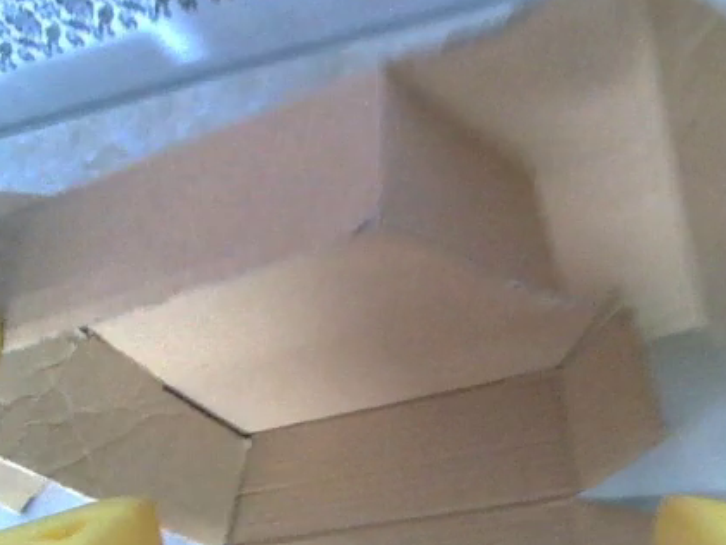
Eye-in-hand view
Pixel 235,287 appears at a camera distance of 8.6 inches.
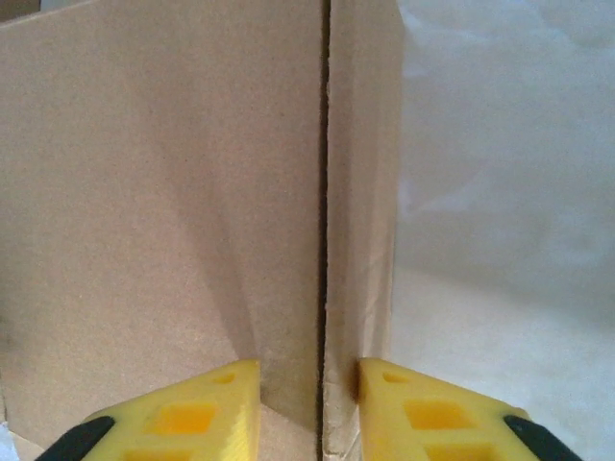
Pixel 54,38 appears at a camera distance of 4.5 inches.
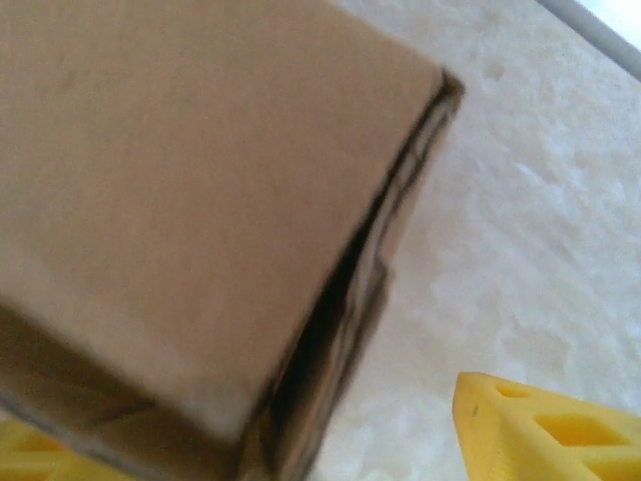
Pixel 513,221 appears at a camera distance of 8.8 inches.
